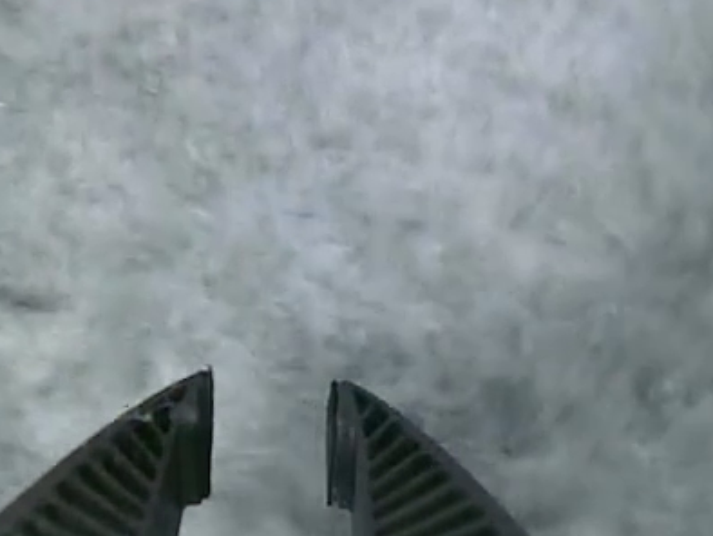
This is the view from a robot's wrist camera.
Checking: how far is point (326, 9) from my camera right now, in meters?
It's about 0.155 meters away.
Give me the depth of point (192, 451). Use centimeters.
Close to 11.4 centimeters.
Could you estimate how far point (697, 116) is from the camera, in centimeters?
15.2 centimeters, roughly.
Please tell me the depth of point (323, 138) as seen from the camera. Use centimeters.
Point (323, 138) sits about 15.2 centimeters away.
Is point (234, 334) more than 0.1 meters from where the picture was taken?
Yes
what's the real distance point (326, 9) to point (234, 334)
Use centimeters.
Approximately 6.4 centimeters.
